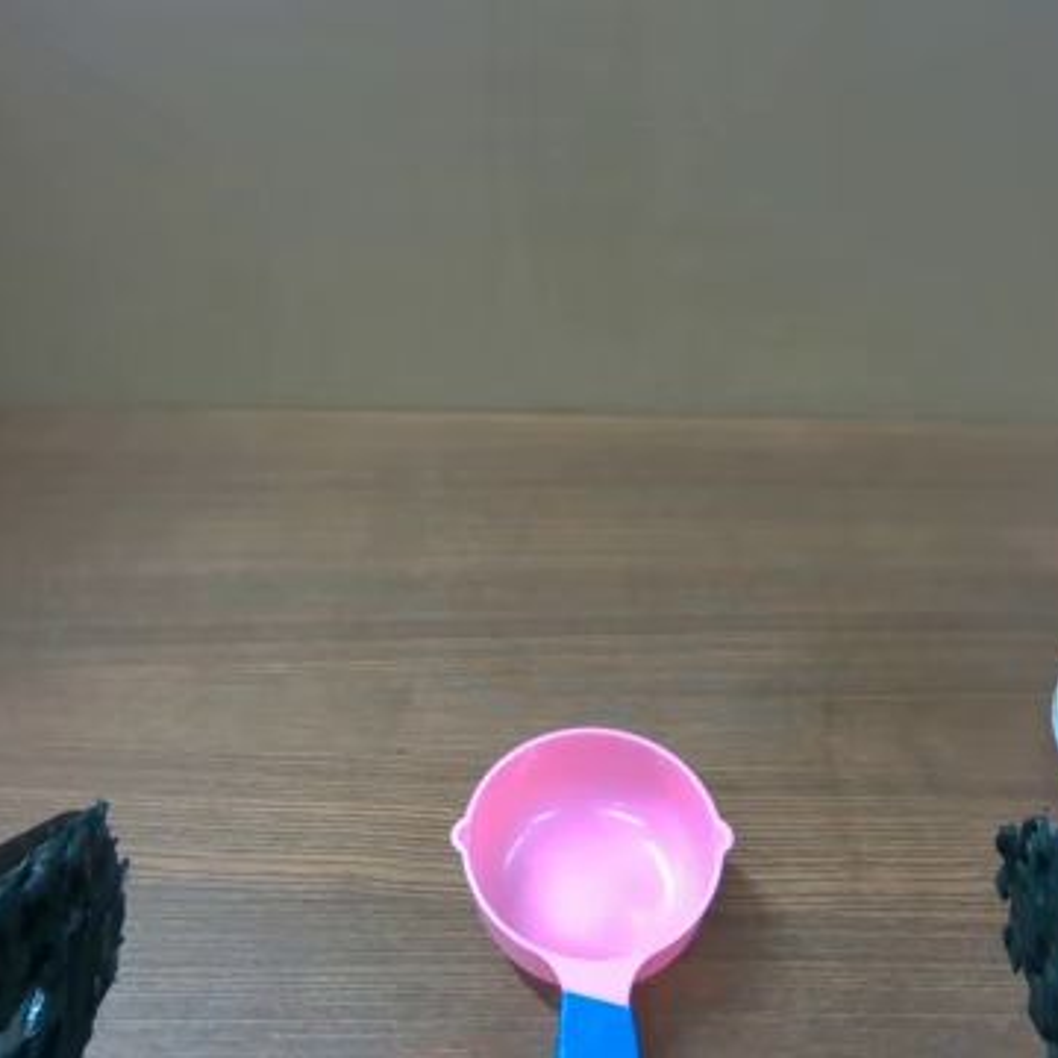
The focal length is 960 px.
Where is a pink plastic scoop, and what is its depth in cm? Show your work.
Position in the image: (595, 839)
Edge pixels: (533, 742), (658, 969)
Size in pixels = √((658 − 533)² + (969 − 742)²) = 259 px
Actual size ≈ 7.6 cm
Depth = focal length × actual size / size in pixels = 960 × 7.6 / 259 = 28.2 cm
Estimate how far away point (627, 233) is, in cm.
57.0
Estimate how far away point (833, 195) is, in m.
0.555
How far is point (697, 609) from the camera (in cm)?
43.1
